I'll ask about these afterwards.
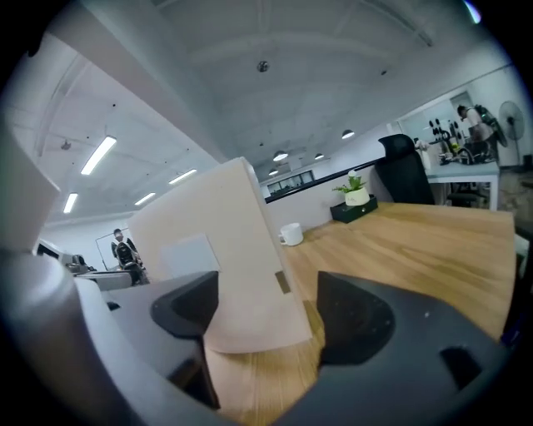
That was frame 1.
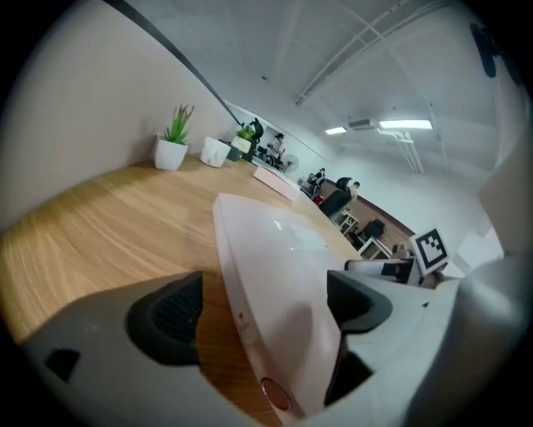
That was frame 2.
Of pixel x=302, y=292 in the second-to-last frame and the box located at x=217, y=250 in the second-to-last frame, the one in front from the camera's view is the box located at x=217, y=250 in the second-to-last frame.
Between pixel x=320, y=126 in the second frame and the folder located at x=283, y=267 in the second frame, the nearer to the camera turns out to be the folder located at x=283, y=267 in the second frame.
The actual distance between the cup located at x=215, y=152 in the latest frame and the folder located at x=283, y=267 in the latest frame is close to 41.8 cm.
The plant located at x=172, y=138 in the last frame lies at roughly 21.0 cm from the camera.
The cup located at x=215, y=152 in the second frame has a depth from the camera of 38.9 cm.
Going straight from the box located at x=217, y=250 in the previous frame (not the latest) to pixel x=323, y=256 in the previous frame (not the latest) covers 39.6 cm.
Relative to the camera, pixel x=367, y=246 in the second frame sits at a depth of 227.4 cm.
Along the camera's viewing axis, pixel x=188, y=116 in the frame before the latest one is 105.9 cm out.
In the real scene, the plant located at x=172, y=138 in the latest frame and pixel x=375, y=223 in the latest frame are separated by 376.3 cm, point to point.
